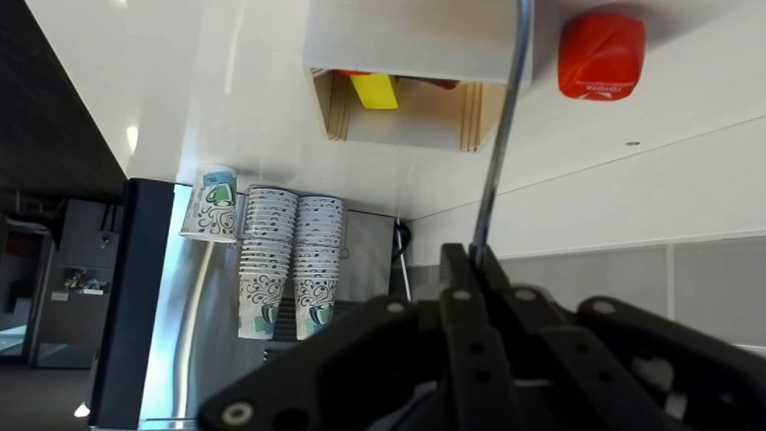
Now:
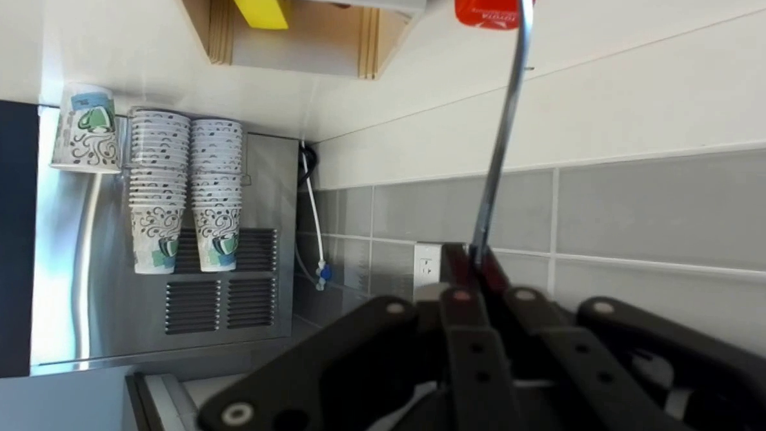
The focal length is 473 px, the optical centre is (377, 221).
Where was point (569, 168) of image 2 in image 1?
[685, 245]
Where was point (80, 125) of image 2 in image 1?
[207, 199]
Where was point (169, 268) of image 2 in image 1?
[268, 334]
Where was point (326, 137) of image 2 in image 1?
[420, 215]
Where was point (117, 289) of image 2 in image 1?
[217, 353]
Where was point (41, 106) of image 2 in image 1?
[177, 184]
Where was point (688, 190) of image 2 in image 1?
out of view
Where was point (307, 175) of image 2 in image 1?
[401, 252]
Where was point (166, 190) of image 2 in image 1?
[272, 260]
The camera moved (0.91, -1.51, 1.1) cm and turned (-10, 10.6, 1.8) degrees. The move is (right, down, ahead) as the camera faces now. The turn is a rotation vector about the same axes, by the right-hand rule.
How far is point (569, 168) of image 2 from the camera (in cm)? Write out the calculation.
In image 1: (685, 245)
Lens distortion: small
Corrected for the turn = (685, 245) rotated by (10, -10.6, -1.8) degrees = (574, 156)
Parallax in y = 156 - 168 = -12 px
Pixels from centre = 156 - 221 = -65 px
Depth = (focal length * move down - pixels from centre * move ahead) / parallax = (473 * (-1.51) - (-65) * 1.1) / (-12) = (-714.23 - (-71.5)) / (-12) = -642.73 / (-12) = 53.6 cm
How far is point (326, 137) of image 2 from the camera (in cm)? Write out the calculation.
In image 1: (420, 215)
Lens distortion: small
Corrected for the turn = (420, 215) rotated by (10, -10.6, -1.8) degrees = (330, 131)
Parallax in y = 131 - 137 = -6 px, too small to triangulate
Depth ~ 104.3 cm
